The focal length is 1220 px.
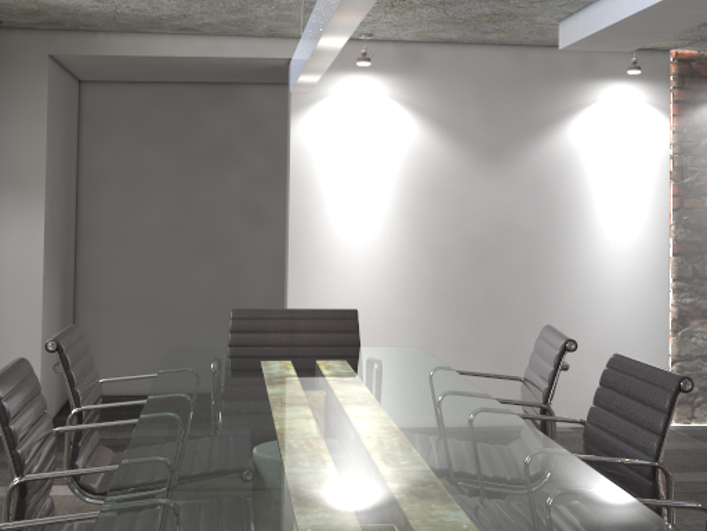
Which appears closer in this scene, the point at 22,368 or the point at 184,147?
the point at 22,368

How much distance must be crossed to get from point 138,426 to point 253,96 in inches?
212

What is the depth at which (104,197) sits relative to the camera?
7962 millimetres

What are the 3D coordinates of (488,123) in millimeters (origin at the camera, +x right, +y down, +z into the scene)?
(756, -794, 6814)

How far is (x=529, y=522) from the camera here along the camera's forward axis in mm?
1992

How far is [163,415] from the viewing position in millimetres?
2995

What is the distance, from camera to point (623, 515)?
204 centimetres

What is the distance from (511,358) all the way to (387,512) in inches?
193

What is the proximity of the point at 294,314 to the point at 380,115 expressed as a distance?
95.5 inches

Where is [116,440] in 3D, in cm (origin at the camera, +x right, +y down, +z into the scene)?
(-122, 90, 651)

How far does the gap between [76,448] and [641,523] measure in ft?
6.37

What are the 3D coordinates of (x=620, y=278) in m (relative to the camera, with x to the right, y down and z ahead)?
(1.52, 0.07, 6.94)

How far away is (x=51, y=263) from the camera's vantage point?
6.92 metres

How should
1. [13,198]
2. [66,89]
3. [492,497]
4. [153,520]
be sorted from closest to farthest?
[153,520], [492,497], [13,198], [66,89]

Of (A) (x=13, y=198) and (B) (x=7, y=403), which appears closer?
(B) (x=7, y=403)

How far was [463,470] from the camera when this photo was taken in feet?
7.80

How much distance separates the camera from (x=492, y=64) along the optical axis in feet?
22.3

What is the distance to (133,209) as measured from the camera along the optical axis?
7.98 m

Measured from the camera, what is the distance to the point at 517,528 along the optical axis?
1.95 metres

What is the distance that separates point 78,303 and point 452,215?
2.63 m

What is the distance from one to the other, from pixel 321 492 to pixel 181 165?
19.7 ft

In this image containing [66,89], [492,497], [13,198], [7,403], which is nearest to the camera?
[492,497]

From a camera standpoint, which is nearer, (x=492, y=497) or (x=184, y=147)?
(x=492, y=497)
